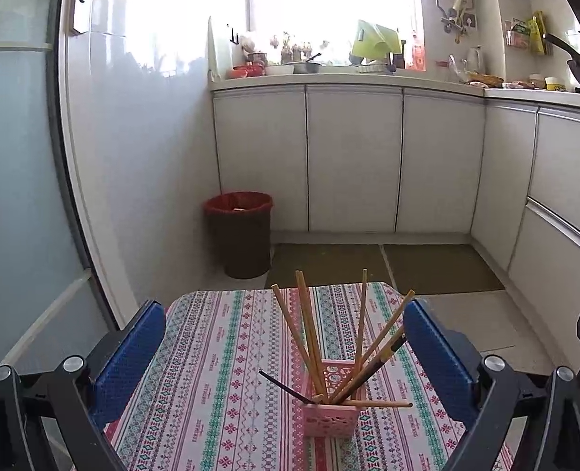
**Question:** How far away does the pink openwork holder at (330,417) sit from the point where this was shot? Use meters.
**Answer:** 0.307m

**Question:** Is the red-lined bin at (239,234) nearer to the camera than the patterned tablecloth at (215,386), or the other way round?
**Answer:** the patterned tablecloth

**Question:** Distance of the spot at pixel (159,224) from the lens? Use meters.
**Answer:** 0.798m

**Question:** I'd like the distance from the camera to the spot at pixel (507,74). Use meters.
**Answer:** 1.060m

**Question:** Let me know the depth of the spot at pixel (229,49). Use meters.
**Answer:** 1.224m

